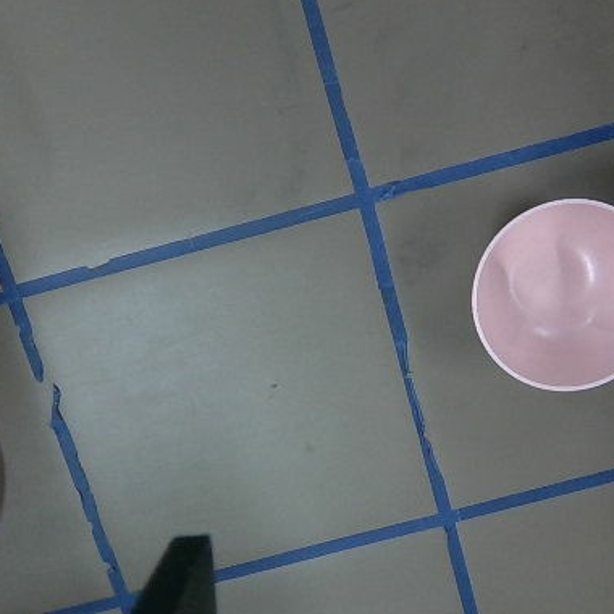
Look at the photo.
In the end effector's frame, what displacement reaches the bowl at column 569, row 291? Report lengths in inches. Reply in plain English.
About 4.4 in to the right, 0.5 in up and 13.9 in forward.
